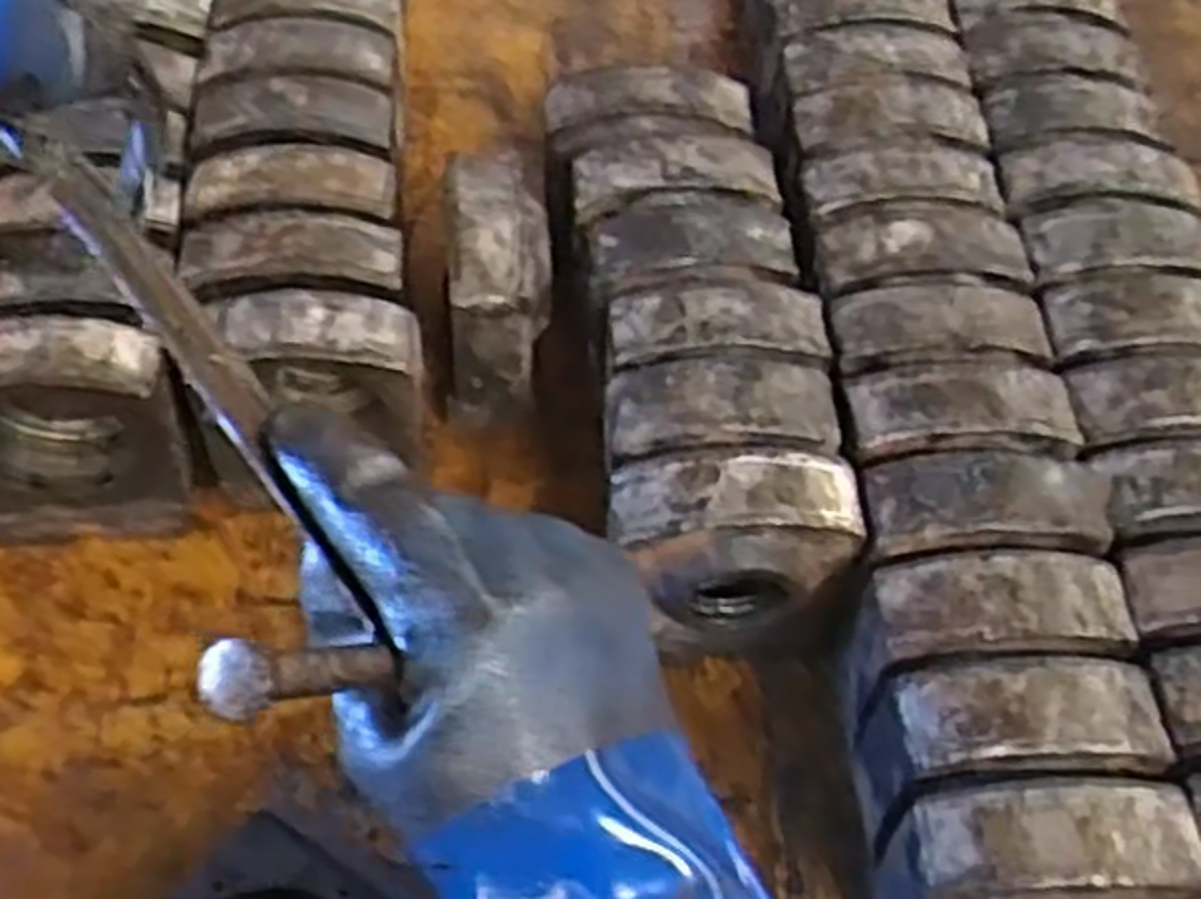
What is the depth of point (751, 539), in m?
0.878
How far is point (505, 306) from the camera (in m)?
1.017
